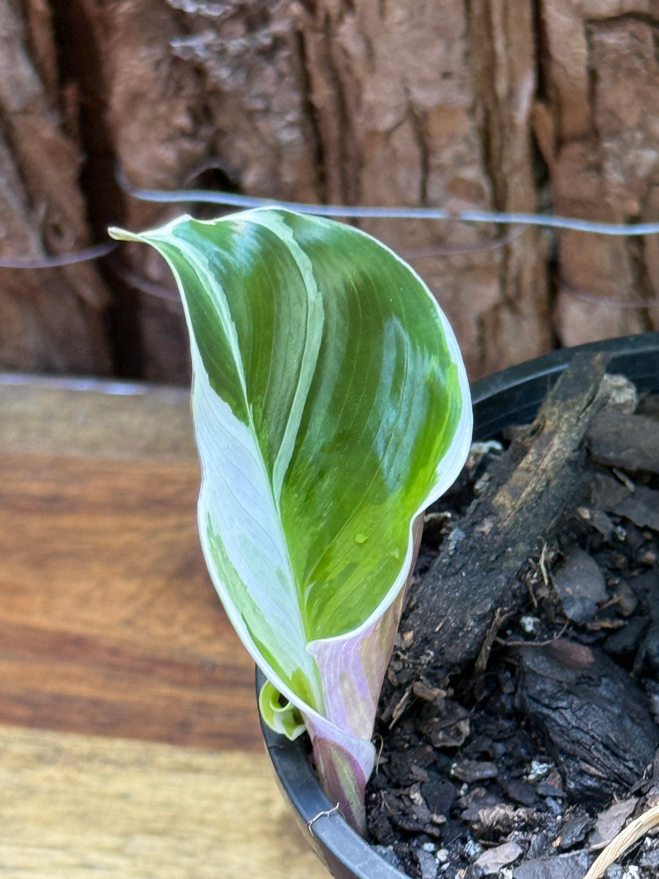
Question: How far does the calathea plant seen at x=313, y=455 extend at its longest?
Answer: 10.4 centimetres.

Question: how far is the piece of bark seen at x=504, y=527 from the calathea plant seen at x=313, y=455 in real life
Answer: 5.3 centimetres.

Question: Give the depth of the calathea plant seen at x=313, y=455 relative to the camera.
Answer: 22.1 centimetres.

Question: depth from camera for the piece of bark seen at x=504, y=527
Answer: 25.5 centimetres.

